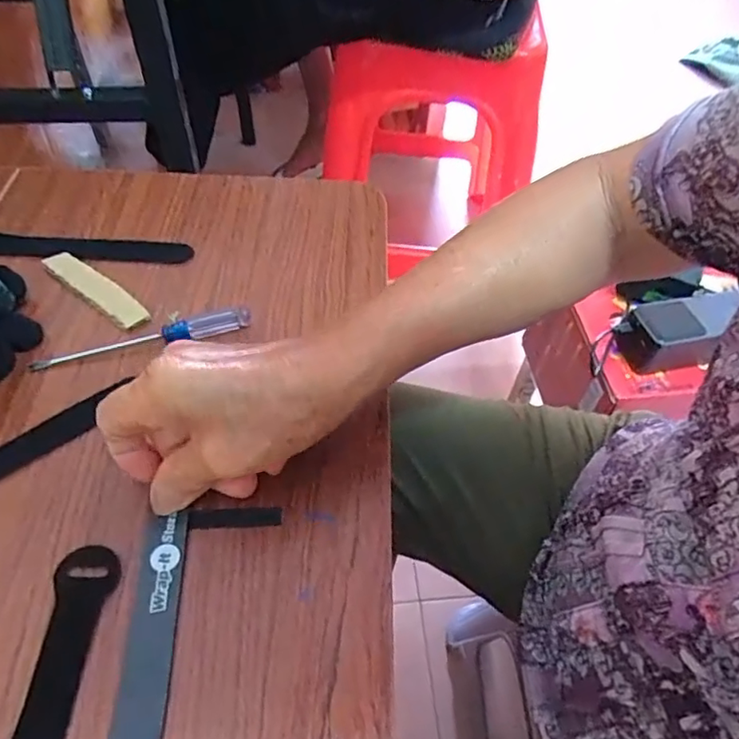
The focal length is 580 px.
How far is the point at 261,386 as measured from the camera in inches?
9.63

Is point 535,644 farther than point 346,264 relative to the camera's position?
No

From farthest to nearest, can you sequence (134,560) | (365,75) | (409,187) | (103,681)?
(409,187)
(365,75)
(134,560)
(103,681)

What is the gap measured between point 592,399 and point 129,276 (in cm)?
45.4

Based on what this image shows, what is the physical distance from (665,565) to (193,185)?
1.302 feet

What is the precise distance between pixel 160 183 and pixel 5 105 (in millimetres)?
288

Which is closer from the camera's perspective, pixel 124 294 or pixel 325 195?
pixel 124 294

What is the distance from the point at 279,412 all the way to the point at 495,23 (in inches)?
29.62

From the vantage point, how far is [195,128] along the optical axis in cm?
104.4

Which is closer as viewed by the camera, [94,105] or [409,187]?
[94,105]

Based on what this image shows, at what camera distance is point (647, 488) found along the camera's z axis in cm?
31.4

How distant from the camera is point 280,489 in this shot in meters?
0.293

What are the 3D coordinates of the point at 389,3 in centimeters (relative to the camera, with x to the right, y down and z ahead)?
(2.3, -43.1, 68.4)

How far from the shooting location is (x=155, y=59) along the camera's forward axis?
33.76 inches

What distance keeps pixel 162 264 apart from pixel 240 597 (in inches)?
9.22

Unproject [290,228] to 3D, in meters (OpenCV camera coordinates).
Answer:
(-0.057, -0.101, 0.418)

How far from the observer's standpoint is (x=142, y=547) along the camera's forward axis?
0.899 ft

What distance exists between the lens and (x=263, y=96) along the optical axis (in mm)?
1292

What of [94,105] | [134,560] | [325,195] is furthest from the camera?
[94,105]

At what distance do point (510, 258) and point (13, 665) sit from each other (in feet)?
0.957

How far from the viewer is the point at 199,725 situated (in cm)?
23.4

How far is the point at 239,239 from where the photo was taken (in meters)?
0.407

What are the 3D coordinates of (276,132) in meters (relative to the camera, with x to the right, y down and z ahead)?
(-0.232, -0.591, 1.450)
